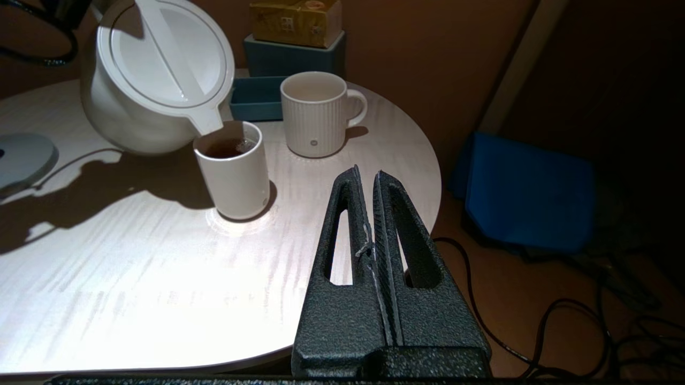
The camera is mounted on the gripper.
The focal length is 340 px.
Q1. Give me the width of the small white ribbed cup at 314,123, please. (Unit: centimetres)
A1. Maybe 12 cm.

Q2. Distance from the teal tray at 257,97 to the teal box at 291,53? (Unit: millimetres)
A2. Somewhere around 95 mm.

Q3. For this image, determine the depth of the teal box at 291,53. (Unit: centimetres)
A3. It's roughly 58 cm from the lens.

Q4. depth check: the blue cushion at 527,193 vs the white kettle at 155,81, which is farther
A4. Looks like the blue cushion.

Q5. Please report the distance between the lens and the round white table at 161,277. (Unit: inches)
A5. Its depth is about 14 in.

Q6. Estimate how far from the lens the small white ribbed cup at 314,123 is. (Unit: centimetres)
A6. Close to 45 cm.

